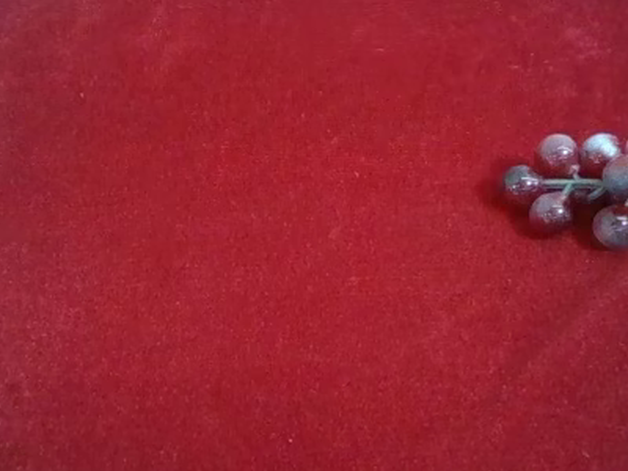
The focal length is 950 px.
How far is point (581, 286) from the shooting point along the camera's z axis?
42.1 centimetres

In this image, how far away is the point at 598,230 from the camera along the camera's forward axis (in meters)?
0.427

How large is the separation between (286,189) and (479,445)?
147 mm

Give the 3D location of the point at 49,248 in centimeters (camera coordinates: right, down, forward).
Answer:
(-11.9, 0.6, 42.8)

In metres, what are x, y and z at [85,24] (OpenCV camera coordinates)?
(-0.121, -0.112, 0.505)

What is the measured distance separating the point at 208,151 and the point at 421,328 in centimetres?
13.6

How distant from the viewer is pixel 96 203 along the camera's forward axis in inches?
17.40

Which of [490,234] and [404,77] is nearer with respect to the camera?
[490,234]

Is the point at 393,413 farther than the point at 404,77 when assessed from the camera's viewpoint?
No

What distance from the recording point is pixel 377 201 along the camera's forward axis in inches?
17.51

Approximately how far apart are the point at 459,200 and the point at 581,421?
0.377ft

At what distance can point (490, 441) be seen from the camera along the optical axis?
0.381 m

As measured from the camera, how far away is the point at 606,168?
41.8cm

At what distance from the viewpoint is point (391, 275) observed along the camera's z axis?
0.423 m

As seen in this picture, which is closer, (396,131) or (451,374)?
(451,374)

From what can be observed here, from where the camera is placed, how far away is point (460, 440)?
0.381 m

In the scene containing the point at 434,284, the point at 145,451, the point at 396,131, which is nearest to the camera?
the point at 145,451

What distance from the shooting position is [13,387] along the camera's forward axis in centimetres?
39.1

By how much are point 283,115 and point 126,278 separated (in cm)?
11.6

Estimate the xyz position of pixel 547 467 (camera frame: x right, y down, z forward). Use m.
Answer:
(0.090, 0.090, 0.376)

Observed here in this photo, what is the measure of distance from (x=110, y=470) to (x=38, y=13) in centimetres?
26.0

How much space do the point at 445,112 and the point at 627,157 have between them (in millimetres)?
95

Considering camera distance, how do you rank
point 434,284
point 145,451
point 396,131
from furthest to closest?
point 396,131
point 434,284
point 145,451
